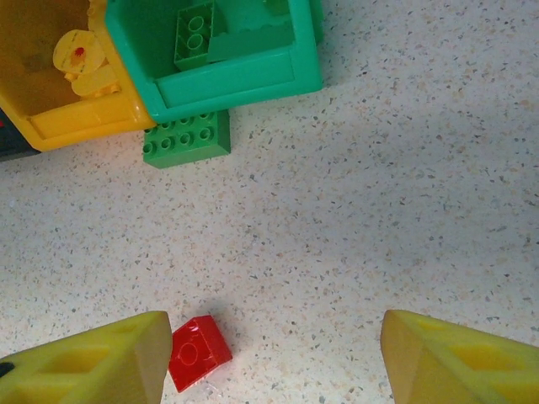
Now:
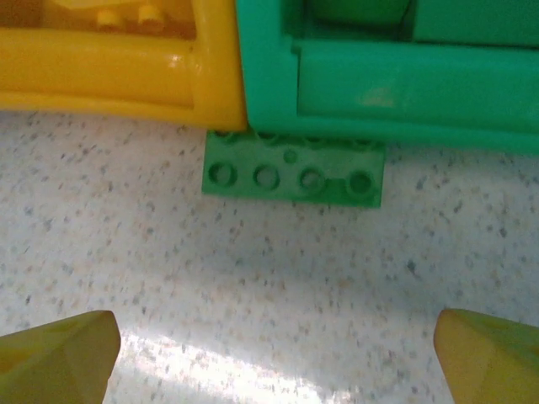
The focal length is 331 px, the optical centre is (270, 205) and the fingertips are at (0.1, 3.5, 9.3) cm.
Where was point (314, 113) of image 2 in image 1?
[174, 106]
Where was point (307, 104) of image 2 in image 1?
[168, 102]
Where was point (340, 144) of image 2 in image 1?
[196, 119]
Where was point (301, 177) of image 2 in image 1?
[181, 138]
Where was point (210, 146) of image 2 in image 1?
[145, 138]
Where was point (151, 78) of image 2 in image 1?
[112, 110]
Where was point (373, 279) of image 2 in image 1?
[235, 189]
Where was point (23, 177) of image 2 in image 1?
[70, 187]
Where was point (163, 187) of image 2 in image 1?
[134, 172]
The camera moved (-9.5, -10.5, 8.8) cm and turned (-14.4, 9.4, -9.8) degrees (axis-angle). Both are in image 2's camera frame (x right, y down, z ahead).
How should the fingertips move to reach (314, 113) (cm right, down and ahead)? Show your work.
Same point in image 1: (174, 106)
Lens distortion: small
Corrected for the turn = (174, 106) rotated by (14.4, -9.4, 9.8) degrees = (125, -29)
Parallax in x = 125 − 314 = -189 px
Pixels from centre = 125 − 270 = -145 px
Depth = (focal length × move right − pixels from centre × move ahead) ÷ parallax = (331 × (-9.5) − (-145) × 8.8) ÷ (-189) = (-3144.5 − (-1276)) ÷ (-189) = -1868.5 ÷ (-189) = 9.9 cm
Right of the camera = (x − centre x) × depth ÷ focal length = (314 − 270) × 9.9 ÷ 331 = 1.3 cm
Down from the camera = (y − centre y) × depth ÷ focal length = (113 − 205) × 9.9 ÷ 331 = -2.8 cm
From the fingertips = (right, down, depth) − fingertips = (1.3, -2.8, 9.9) − (0.1, 3.5, 9.3) = (1.2, -6.3, 0.6) cm
Is that point where the fingertips would close? no
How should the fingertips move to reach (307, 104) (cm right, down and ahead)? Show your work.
Same point in image 1: (168, 102)
Lens distortion: small
Corrected for the turn = (168, 102) rotated by (14.4, -9.4, 9.8) degrees = (118, -36)
Parallax in x = 118 − 307 = -189 px
Pixels from centre = 118 − 270 = -152 px
Depth = (focal length × move right − pixels from centre × move ahead) ÷ parallax = (331 × (-9.5) − (-152) × 8.8) ÷ (-189) = (-3144.5 − (-1337.6)) ÷ (-189) = -1806.9 ÷ (-189) = 9.6 cm
Right of the camera = (x − centre x) × depth ÷ focal length = (307 − 270) × 9.6 ÷ 331 = 1.1 cm
Down from the camera = (y − centre y) × depth ÷ focal length = (104 − 205) × 9.6 ÷ 331 = -2.9 cm
From the fingertips = (right, down, depth) − fingertips = (1.1, -2.9, 9.6) − (0.1, 3.5, 9.3) = (1.0, -6.4, 0.3) cm
Is that point where the fingertips would close? no
